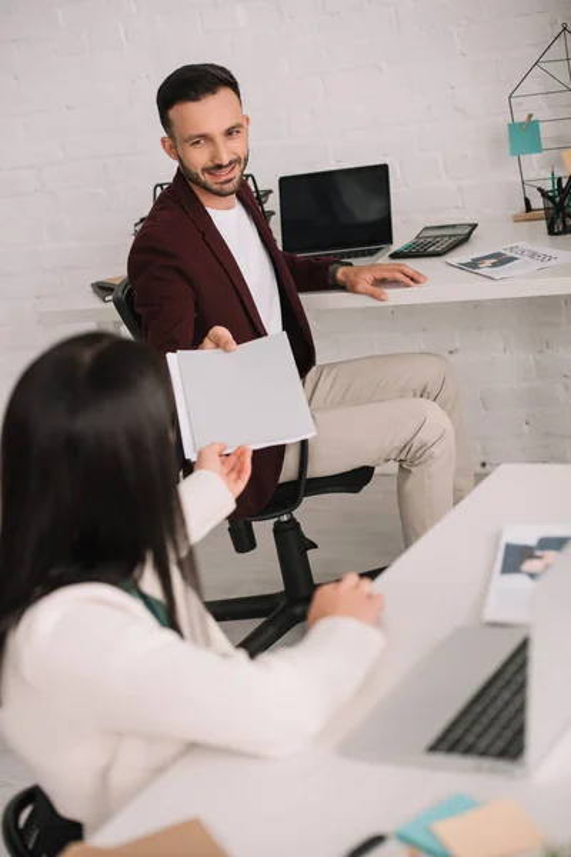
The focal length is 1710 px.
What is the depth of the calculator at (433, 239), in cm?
424.6
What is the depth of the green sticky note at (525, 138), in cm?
437.5
